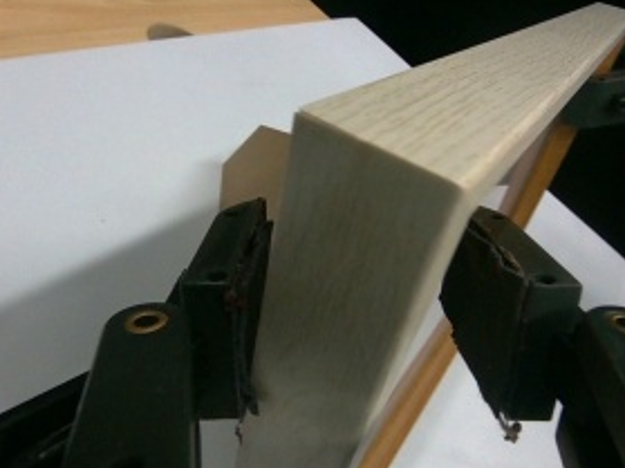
Q: Please tell me the depth of the surface at [196, 240] as seen from the camera. Give it in meters.
A: 0.270m.
Q: Which of the surface at [305, 32] or the surface at [341, 292] is the shorter distance from the camera?
A: The surface at [341, 292].
Q: Which would the camera see as farther away: the surface at [142, 267] or the surface at [276, 392]?
A: The surface at [142, 267].
